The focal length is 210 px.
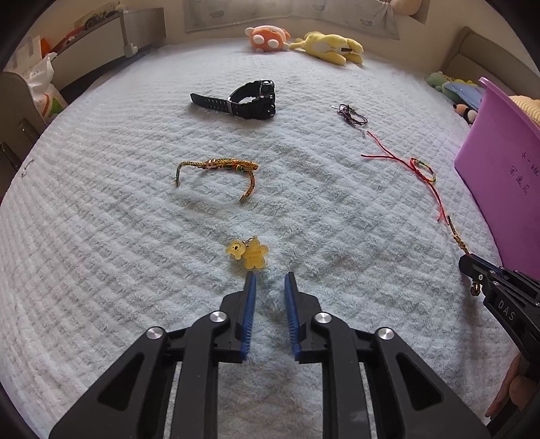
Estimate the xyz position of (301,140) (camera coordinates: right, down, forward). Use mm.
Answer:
(35, -97, 220)

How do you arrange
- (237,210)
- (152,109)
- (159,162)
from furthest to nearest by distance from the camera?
(152,109) → (159,162) → (237,210)

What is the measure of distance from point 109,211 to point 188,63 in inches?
19.69

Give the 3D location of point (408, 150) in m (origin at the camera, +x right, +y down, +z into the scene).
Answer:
(0.204, -0.112, 0.243)

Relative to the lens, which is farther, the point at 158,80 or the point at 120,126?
the point at 158,80

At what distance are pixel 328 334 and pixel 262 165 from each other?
0.163 m

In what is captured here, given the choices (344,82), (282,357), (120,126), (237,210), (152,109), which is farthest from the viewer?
(344,82)

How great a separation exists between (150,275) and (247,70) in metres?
0.441

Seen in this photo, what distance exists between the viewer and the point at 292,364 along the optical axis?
0.108 m

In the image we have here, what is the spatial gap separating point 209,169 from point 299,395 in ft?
0.661

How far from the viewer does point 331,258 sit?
5.80 inches

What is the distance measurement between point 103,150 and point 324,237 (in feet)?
1.002

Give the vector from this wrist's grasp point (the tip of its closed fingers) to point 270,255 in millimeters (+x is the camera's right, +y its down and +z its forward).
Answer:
(1, -14, 17)

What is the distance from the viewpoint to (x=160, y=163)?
0.194 meters

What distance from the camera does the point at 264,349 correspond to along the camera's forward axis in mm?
112

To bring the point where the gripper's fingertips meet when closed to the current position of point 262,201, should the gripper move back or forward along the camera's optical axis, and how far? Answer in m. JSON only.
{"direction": "forward", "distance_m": 0.042}

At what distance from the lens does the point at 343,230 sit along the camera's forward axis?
160mm

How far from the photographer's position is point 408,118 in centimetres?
31.5

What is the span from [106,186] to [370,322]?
0.281m

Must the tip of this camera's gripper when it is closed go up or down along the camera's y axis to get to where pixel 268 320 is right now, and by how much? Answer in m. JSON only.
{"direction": "down", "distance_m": 0.025}

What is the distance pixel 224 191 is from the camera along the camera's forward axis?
177mm

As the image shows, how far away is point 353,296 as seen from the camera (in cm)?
13.4

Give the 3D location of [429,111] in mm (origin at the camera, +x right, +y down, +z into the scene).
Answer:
(449, -323, 385)

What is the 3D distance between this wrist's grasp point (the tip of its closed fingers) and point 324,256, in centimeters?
4.5

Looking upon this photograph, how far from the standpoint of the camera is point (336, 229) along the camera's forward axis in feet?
0.527

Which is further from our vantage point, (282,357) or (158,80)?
(158,80)

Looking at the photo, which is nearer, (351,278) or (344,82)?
(351,278)
